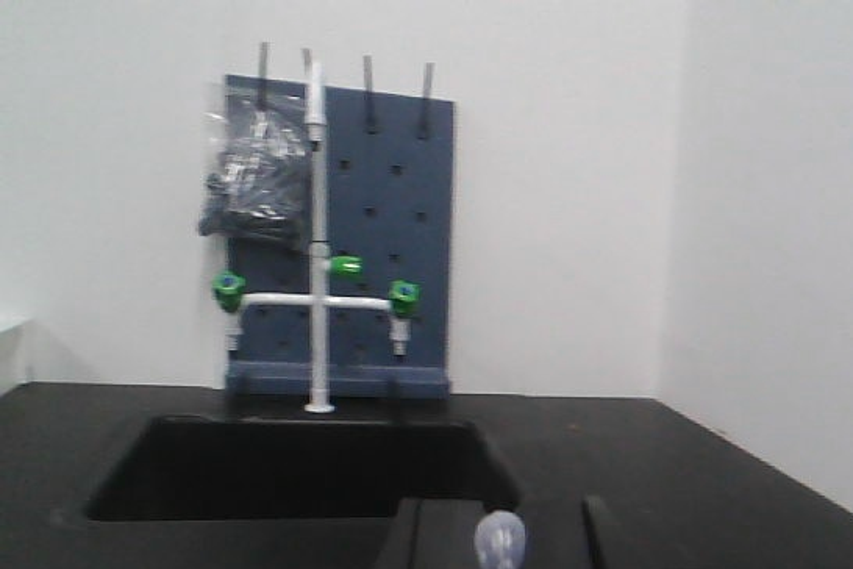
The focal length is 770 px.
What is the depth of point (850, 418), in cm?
104.6
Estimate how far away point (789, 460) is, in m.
1.176
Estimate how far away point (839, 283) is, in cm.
106.7
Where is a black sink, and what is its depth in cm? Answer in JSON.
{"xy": [283, 466], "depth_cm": 121.5}
